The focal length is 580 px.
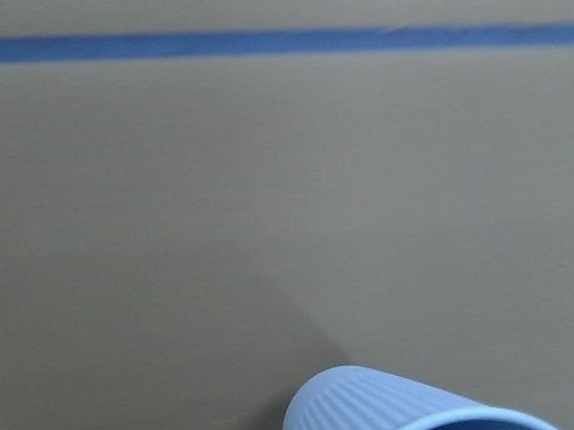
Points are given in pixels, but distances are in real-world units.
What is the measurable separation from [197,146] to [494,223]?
14.4cm

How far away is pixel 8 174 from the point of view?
0.773 ft

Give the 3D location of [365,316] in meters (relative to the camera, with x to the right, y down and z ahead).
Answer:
(0.037, 0.048, 0.271)

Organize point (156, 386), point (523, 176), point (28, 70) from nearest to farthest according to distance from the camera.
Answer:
point (28, 70) → point (156, 386) → point (523, 176)

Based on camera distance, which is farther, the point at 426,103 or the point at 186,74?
the point at 426,103

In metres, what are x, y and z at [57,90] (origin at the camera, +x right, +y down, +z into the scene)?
(-0.093, -0.050, 0.237)

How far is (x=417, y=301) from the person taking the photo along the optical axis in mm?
276

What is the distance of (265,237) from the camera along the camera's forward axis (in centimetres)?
25.9

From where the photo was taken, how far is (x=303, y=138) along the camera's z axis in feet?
0.848

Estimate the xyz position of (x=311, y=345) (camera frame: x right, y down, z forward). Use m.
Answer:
(0.011, 0.060, 0.267)

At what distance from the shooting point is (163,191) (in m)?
0.249

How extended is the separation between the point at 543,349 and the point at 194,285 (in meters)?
0.177

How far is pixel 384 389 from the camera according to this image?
0.699 ft

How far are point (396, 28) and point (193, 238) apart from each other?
0.129 metres

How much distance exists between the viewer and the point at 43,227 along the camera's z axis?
24.0cm

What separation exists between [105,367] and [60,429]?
1.31 inches

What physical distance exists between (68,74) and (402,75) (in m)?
0.143

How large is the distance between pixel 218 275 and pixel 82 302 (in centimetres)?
5.9

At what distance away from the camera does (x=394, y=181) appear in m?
0.269

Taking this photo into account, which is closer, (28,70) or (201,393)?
(28,70)

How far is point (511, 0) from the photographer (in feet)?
0.891

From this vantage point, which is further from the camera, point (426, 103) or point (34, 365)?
point (426, 103)

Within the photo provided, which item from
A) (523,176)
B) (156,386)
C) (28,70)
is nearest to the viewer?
(28,70)
